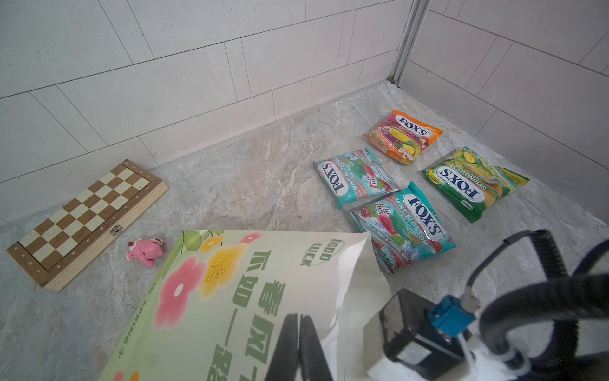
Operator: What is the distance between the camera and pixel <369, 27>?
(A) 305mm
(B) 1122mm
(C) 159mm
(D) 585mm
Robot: D
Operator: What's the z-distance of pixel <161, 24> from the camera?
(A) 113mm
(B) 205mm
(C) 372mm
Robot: C
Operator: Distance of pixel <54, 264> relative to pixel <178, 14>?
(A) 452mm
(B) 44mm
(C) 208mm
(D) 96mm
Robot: A
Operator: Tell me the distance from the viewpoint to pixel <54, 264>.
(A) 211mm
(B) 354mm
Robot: B
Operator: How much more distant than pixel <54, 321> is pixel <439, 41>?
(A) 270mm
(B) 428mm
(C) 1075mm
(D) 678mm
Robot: A
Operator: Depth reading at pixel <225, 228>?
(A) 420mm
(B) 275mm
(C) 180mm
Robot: A
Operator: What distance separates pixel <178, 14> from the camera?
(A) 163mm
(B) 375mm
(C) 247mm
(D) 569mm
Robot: B
